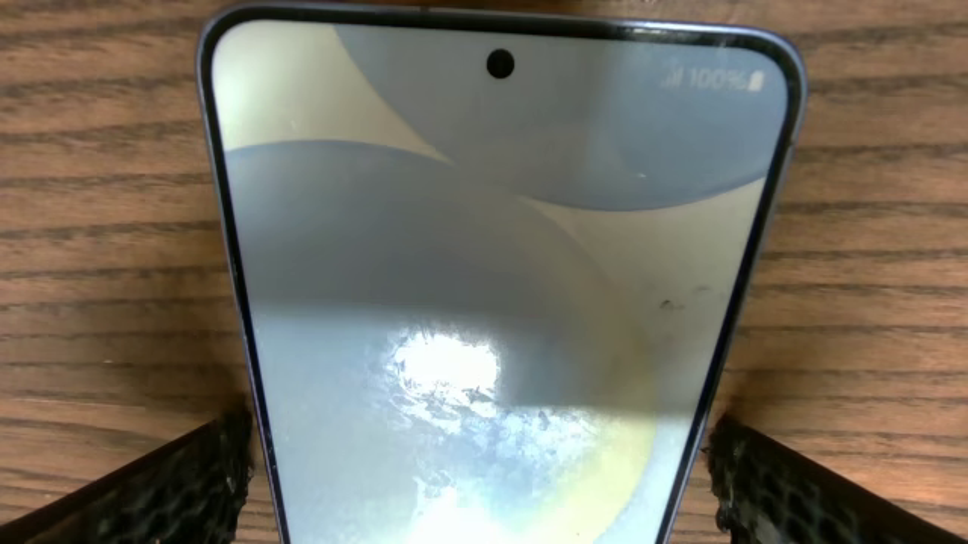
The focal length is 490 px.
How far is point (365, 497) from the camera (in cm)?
9.2
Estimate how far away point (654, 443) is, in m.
0.085
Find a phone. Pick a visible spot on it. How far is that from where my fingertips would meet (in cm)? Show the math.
Where the fingertips would meet: pixel (480, 446), depth ~ 9.5 cm
Phone: pixel (499, 173), depth ~ 6.6 cm
Ahead = object depth - fingertip depth = 6.6 - 9.5 = -2.9 cm
Right of the fingertips ~ 0.3 cm
Down from the fingertips ~ -4.7 cm
Distance = sqrt(ahead**2 + right**2 + down**2) = sqrt((-2.9)**2 + 0.3**2 + (-4.7)**2) = 5.5 cm
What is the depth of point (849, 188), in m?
0.074
